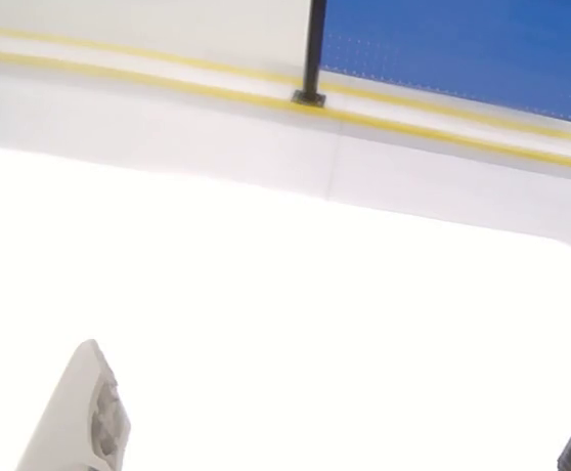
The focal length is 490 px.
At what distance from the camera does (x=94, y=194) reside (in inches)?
16.13

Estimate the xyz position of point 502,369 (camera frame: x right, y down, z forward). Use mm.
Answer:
(133, 81, 282)

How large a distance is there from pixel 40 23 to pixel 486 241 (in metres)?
2.327

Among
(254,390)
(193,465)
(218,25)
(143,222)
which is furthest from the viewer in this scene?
(218,25)

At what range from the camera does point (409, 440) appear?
0.239 metres

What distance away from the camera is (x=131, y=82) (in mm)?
2130

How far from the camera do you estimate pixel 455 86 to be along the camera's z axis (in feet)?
6.628

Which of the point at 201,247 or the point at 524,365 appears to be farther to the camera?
the point at 201,247

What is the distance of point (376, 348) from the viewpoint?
0.292 m

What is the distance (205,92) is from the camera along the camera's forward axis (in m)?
2.111

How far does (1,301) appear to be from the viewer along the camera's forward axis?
0.312 m

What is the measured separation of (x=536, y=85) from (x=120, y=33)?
5.510 ft

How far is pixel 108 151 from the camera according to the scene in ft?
5.663

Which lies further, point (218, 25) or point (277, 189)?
point (218, 25)

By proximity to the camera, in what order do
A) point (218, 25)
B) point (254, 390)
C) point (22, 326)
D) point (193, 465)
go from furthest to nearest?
point (218, 25), point (22, 326), point (254, 390), point (193, 465)

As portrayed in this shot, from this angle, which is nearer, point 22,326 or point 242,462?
point 242,462

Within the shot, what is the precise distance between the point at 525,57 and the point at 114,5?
63.19 inches

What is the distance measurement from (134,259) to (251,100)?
183.1 centimetres

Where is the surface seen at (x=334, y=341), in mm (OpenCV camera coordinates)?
(28, 64, 295)

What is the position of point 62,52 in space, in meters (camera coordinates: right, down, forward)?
(-0.892, -0.726, 2.252)

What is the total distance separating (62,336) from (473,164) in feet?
5.967

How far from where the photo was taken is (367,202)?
1596 mm

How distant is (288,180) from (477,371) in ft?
4.637
